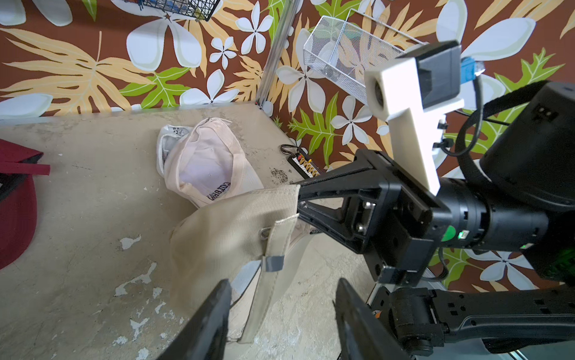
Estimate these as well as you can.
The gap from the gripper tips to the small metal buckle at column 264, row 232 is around 6 cm.
